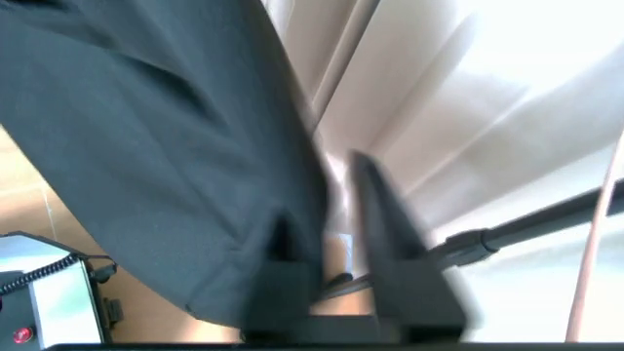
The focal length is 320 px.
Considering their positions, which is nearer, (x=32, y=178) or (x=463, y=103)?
(x=463, y=103)

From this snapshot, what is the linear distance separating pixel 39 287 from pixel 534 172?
0.988m

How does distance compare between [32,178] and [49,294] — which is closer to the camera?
[49,294]

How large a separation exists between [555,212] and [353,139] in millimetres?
672

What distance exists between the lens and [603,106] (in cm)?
36.1

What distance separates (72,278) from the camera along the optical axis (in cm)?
71.1

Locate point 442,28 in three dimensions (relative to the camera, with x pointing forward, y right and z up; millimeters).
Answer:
(550, 238, 260)

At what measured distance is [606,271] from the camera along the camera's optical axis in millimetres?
436

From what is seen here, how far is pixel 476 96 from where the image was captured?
0.520m

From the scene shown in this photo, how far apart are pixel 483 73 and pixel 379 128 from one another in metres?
0.349

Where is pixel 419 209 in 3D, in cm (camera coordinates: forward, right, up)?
(74.8, 26.8, -8.0)

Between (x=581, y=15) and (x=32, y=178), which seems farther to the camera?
(x=32, y=178)

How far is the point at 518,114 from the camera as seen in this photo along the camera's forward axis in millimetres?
483

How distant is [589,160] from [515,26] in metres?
0.197

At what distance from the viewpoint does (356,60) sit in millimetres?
687

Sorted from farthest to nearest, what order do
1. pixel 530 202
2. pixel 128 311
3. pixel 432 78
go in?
pixel 128 311, pixel 432 78, pixel 530 202

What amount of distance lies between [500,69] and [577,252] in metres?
0.309

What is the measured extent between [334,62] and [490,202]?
48.3 centimetres

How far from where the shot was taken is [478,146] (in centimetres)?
58.3

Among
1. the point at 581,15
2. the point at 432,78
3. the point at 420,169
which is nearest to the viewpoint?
the point at 581,15

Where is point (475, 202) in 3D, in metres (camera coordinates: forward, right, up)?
(0.555, 0.299, -0.048)

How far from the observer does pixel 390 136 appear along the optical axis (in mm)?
711

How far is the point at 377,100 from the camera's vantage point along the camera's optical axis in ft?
2.445
